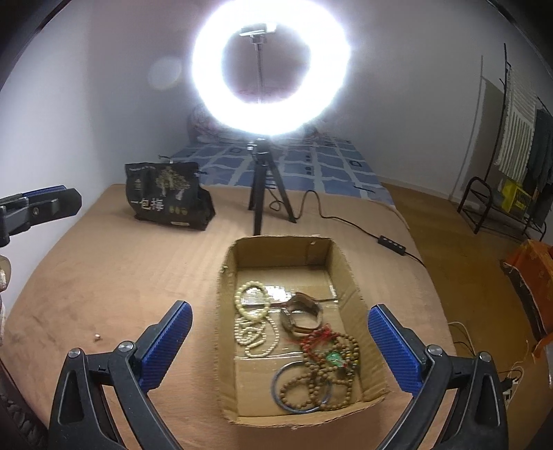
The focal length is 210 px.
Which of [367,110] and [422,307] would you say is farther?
[367,110]

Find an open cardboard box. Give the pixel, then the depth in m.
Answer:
(348,273), 0.293 m

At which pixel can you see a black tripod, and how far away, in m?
(259, 193), 0.406 m

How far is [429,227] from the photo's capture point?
1.161 metres

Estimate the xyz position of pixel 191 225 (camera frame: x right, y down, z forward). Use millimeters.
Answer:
(-193, -32, 447)

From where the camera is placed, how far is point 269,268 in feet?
1.198

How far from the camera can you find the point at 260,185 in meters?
0.400

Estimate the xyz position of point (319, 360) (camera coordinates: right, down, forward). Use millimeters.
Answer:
(51, 148, 228)

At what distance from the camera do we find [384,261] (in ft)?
1.325

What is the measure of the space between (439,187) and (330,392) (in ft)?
6.846

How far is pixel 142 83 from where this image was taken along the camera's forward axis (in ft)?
1.894

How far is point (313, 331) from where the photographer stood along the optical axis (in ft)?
0.852

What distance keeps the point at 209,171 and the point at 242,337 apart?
646mm

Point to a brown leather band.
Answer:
[302, 312]

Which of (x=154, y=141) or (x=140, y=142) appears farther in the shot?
(x=154, y=141)

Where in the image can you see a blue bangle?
(275,379)

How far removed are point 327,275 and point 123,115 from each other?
2.944 feet

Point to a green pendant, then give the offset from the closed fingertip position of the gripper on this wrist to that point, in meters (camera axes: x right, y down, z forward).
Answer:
(333,356), offset (0.068, 0.110, 0.105)

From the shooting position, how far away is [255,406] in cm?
19.1

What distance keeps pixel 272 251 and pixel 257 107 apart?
0.829 feet

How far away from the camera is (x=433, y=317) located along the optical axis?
0.965 feet
